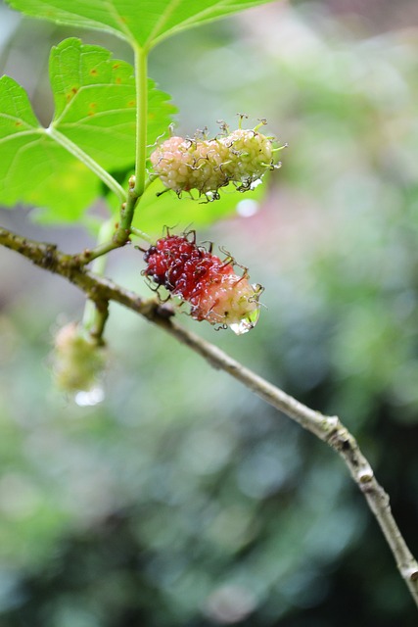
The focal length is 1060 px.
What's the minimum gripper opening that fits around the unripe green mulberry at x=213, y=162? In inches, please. Something like 0.4 inches.
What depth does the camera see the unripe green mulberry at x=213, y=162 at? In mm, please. 193 millimetres or so.
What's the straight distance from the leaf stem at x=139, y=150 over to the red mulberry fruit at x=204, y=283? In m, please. Approximately 0.028 metres.
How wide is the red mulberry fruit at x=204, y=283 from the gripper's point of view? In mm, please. Just about 12 millimetres.
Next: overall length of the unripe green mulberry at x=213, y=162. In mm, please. My estimate is 22 millimetres.
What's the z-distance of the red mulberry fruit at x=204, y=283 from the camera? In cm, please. Around 20.2 centimetres.
